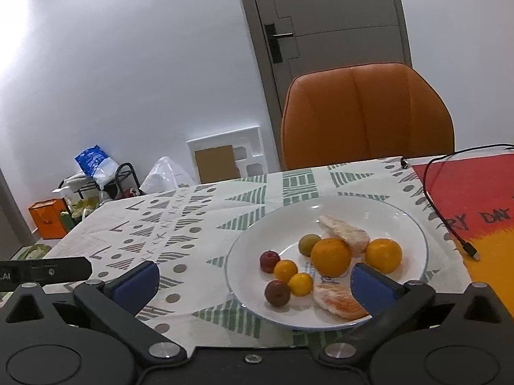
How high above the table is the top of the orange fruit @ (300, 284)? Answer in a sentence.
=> It reaches 2.7 cm.
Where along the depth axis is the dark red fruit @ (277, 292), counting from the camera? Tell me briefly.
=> About 27.1 cm from the camera.
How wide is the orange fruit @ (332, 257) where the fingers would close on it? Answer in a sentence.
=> It's about 4.0 cm across.
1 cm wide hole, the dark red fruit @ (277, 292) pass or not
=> no
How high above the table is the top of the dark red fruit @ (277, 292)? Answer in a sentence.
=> It reaches 2.8 cm.
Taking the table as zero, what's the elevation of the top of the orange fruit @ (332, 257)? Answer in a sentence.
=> Its top is 4.2 cm up.
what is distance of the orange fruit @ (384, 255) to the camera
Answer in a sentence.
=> Its depth is about 26.4 cm.
